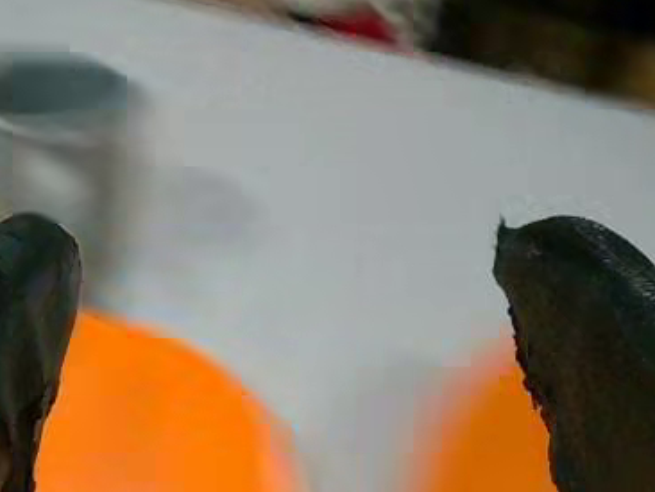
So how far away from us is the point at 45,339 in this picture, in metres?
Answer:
0.083 metres.
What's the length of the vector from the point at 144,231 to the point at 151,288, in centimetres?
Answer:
4.2 centimetres.
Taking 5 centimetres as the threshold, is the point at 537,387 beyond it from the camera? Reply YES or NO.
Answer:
YES.
